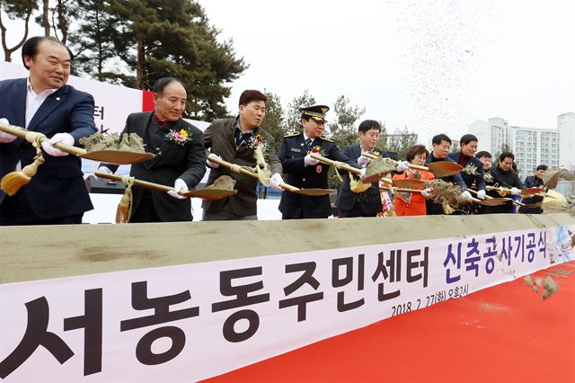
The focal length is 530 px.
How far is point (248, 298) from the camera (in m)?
2.450
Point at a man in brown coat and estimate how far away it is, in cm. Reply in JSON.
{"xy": [241, 154], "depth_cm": 347.5}
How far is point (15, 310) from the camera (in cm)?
192.0
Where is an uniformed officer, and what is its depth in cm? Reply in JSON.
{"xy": [308, 165], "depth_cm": 394.4}
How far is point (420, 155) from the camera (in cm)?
499.2
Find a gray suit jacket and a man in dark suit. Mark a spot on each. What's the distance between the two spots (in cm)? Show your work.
Gray suit jacket: at (167, 167), depth: about 304.4 cm
Man in dark suit: at (167, 158), depth: about 300.3 cm
Offset in the image plane: about 5.0 cm
Depth offset = 304.4 - 300.3 = 4.1 cm
Distance = sqrt(offset in the image plane^2 + depth offset^2) = sqrt(5.0^2 + 4.1^2) = 6.5 cm
